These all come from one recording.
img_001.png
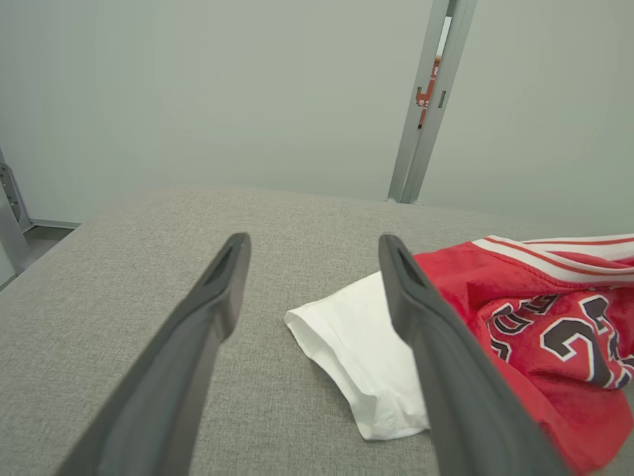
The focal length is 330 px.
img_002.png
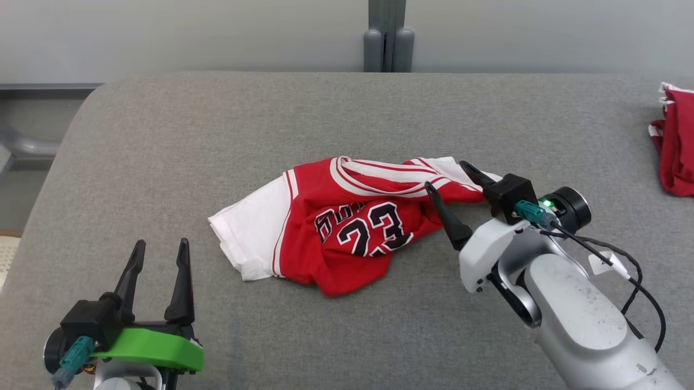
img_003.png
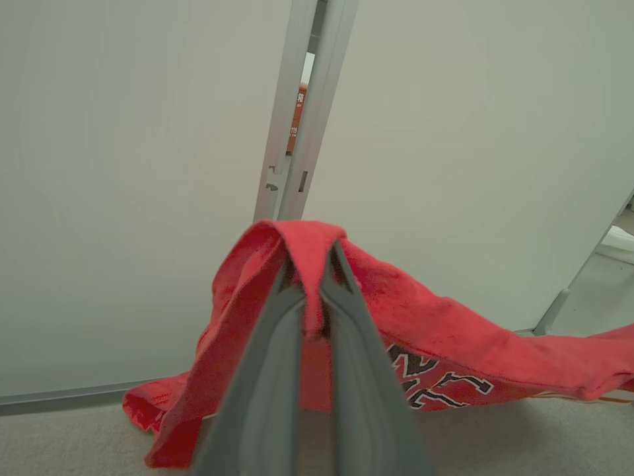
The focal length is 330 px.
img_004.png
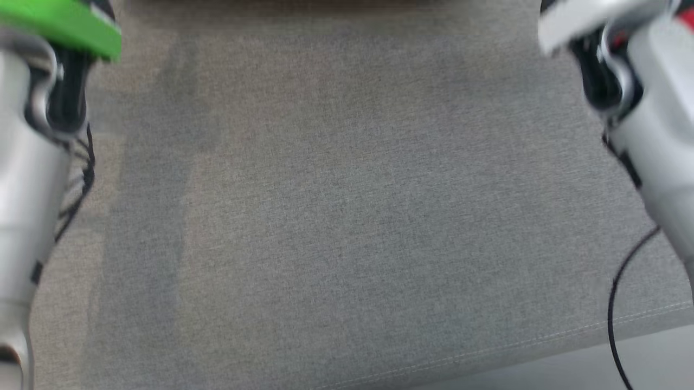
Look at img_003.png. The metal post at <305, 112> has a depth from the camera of 44 centimetres.
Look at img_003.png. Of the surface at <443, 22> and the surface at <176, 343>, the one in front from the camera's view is the surface at <443, 22>.
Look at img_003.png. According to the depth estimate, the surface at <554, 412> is 39 centimetres from the camera.
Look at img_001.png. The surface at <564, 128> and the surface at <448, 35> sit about 34 centimetres from each other.
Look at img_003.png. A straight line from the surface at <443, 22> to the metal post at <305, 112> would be 23 centimetres long.
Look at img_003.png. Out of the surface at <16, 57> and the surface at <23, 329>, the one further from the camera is the surface at <23, 329>.
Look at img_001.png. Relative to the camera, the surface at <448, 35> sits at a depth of 62 centimetres.
